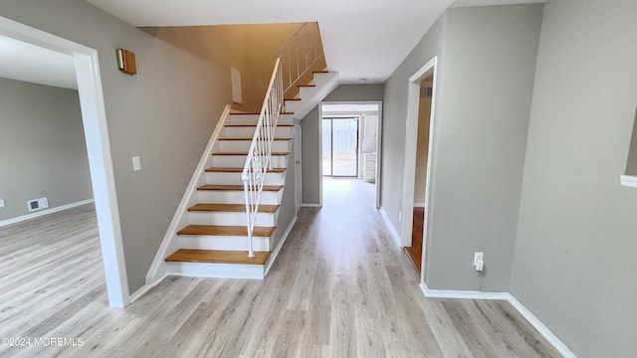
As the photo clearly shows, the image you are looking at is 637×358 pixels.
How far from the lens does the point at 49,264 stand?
2.71m

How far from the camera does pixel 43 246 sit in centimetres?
316

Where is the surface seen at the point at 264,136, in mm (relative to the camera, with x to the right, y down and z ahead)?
(-668, -521, 3109)

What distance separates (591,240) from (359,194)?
476 cm

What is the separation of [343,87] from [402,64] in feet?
5.08

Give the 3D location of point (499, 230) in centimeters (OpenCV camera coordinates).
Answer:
(143, 41, 200)

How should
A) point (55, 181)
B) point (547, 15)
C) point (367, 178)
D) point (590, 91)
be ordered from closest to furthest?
point (590, 91)
point (547, 15)
point (55, 181)
point (367, 178)

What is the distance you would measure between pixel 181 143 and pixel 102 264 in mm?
1541

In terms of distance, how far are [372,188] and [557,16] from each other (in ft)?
17.7

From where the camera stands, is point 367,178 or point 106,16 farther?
point 367,178

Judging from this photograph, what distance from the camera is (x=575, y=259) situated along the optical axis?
4.88ft

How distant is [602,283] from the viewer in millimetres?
1330

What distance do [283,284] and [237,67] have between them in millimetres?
3916

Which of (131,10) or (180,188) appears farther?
(180,188)

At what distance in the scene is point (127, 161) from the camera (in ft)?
6.63

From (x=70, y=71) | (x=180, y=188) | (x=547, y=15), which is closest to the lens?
(x=547, y=15)

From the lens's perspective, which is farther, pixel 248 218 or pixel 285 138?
pixel 285 138

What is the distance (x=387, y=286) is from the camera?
90.0 inches

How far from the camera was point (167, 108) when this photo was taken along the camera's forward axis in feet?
8.20

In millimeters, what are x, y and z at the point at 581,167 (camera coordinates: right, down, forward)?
(1509, -66, 1447)

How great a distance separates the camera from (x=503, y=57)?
1812 millimetres

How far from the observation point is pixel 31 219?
4.13 m

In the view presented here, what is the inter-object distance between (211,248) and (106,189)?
113 cm
